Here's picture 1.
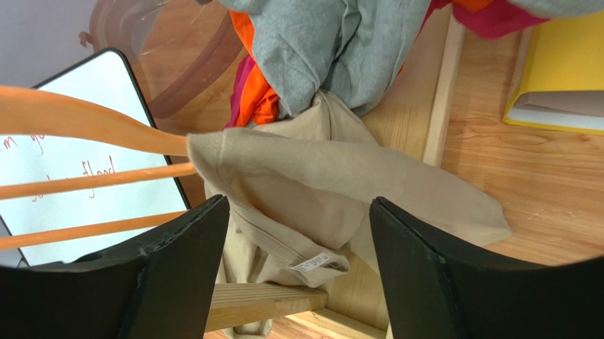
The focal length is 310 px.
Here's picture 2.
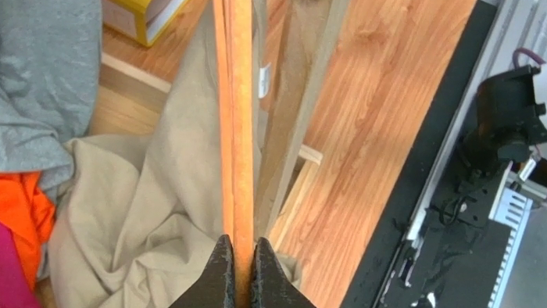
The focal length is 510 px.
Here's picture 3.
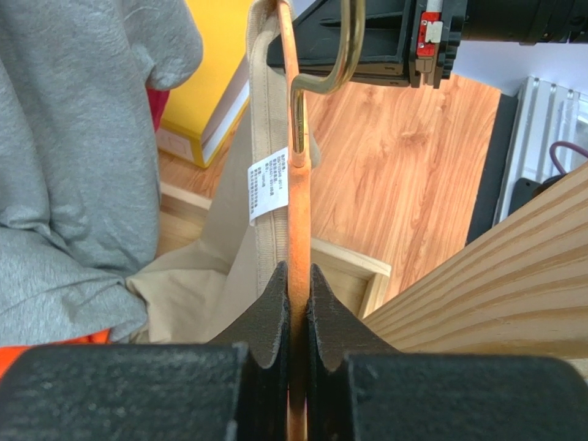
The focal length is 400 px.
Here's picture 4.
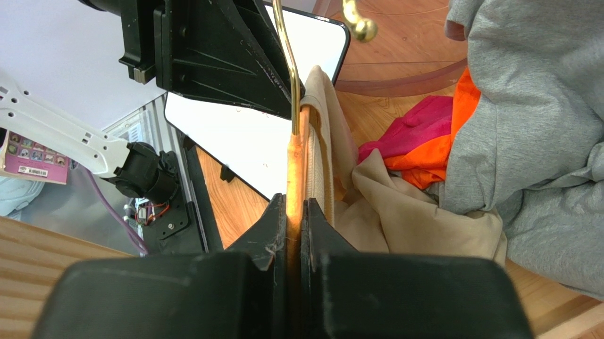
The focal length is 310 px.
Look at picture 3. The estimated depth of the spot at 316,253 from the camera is 0.487 m.
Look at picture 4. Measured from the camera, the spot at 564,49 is 0.273 m away.
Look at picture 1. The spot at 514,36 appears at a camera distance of 0.379 m.
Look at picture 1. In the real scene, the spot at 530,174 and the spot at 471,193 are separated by 0.099 m, point to point.
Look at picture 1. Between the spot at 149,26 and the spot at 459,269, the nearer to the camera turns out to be the spot at 459,269.
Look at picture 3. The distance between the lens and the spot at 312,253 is 0.491 m.
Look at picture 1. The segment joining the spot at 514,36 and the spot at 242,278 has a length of 0.447 m.
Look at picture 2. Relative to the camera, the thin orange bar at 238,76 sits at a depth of 0.120 m.
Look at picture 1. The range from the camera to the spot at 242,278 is 0.342 m.
